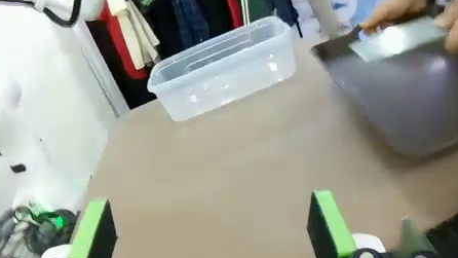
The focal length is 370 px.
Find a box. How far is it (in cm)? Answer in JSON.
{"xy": [224, 69], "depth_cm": 73.7}
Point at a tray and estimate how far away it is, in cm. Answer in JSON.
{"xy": [420, 95], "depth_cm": 39.9}
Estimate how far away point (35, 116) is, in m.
1.953
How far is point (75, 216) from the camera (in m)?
0.874
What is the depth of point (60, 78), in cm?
189.1
